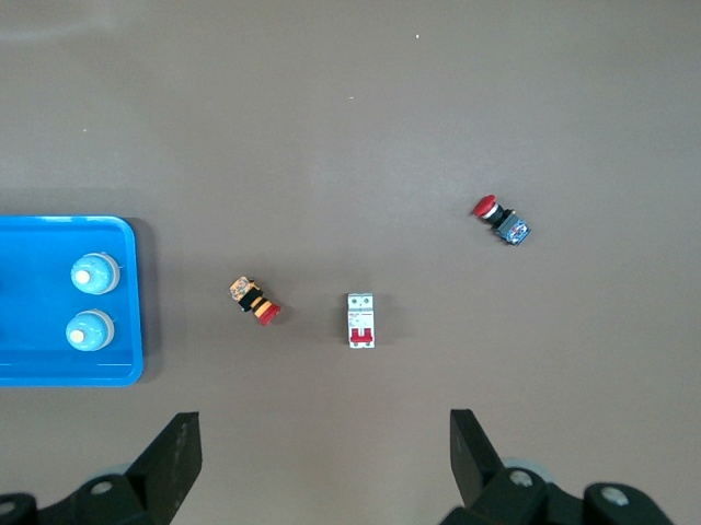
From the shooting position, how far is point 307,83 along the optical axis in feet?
2.023

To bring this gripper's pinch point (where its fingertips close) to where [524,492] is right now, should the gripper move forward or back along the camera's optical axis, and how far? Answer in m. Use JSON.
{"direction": "back", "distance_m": 0.065}

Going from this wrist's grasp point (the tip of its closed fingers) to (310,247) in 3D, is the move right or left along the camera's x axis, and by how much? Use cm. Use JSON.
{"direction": "left", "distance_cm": 5.4}

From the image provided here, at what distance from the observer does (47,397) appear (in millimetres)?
687

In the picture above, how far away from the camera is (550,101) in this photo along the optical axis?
0.608 meters

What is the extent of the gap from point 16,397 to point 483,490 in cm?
84.2

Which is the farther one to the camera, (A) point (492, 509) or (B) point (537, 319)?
(B) point (537, 319)

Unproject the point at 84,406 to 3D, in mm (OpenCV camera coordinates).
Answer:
(-439, 233, 687)

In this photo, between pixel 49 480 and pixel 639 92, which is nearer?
pixel 639 92

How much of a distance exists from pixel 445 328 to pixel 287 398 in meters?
0.272

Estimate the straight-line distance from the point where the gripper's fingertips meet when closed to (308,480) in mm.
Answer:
605

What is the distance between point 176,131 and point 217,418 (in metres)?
0.453

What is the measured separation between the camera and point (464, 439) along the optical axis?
0.417ft

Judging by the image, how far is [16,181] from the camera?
64.7 cm

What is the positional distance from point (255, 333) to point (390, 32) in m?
0.490

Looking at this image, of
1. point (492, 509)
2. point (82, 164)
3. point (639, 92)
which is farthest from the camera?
point (82, 164)

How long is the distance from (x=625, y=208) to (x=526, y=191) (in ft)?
0.492

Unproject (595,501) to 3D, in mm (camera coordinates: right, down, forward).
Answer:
(54, 53, 94)

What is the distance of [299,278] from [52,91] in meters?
0.465

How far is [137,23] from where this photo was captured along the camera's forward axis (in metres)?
0.614

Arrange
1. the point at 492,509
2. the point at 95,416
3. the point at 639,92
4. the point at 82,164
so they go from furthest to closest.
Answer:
1. the point at 95,416
2. the point at 82,164
3. the point at 639,92
4. the point at 492,509

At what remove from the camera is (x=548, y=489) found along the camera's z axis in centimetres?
10.1

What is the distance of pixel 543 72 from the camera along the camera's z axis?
0.604 metres

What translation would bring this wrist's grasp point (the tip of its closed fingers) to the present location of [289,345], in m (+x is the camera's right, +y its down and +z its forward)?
(-0.088, 0.067, 0.499)

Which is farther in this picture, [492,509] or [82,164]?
[82,164]

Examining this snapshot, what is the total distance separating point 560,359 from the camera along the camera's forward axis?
0.652 m

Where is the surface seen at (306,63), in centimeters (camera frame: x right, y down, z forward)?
(-6.8, -29.2, 61.3)
